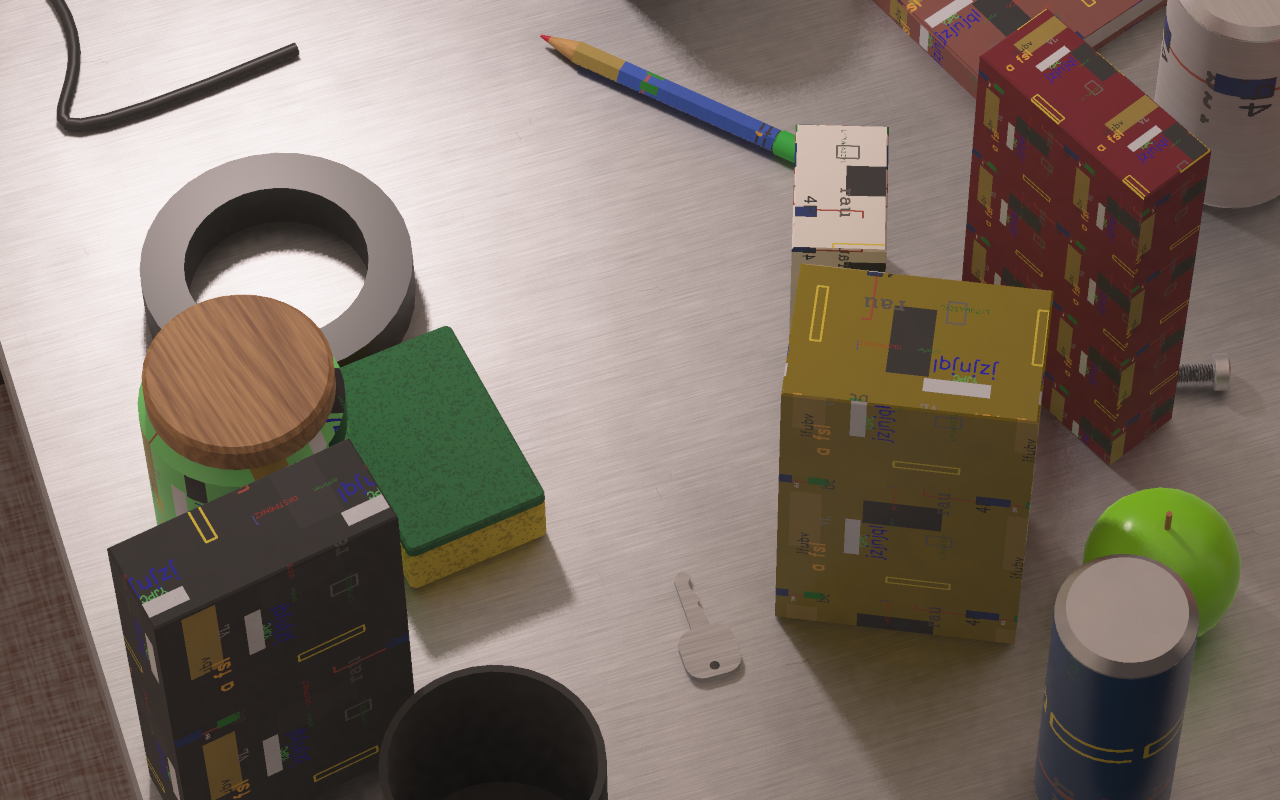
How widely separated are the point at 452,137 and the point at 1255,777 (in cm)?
44.6

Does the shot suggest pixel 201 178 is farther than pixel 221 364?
Yes

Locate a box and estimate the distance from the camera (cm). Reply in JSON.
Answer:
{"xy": [268, 634], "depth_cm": 179.2}

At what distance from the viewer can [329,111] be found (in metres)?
2.088

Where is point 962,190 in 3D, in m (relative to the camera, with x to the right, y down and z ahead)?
(0.136, -0.088, 2.062)

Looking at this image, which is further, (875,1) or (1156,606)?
(875,1)

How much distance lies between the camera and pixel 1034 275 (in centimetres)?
193.9

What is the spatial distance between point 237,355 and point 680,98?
0.277 metres

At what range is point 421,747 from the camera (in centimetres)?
185.5

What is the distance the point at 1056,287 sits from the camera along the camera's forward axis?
6.332ft

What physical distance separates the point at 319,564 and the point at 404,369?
0.218m

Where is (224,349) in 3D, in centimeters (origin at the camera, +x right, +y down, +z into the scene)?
(-16.0, -1.9, 189.2)

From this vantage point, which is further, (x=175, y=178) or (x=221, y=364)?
(x=175, y=178)

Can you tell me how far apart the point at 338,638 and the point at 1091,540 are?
307 mm

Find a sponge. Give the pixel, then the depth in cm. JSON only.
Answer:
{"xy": [441, 456], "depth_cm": 195.4}

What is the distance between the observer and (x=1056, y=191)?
74.15 inches

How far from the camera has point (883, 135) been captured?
1.967 meters

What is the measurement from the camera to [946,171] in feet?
6.783

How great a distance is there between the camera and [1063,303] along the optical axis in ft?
6.343
